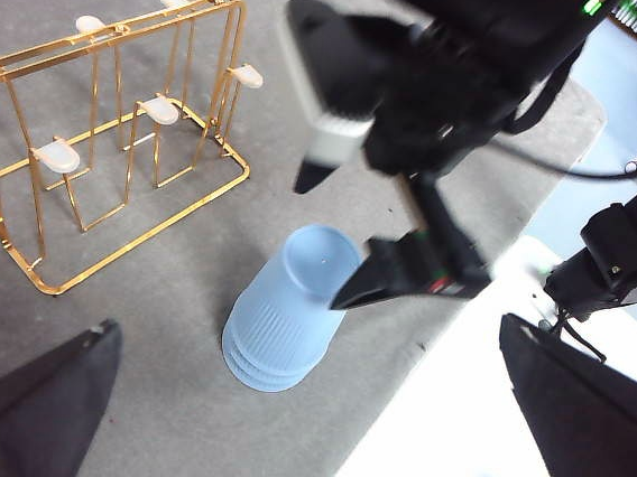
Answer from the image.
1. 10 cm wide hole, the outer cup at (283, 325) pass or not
yep
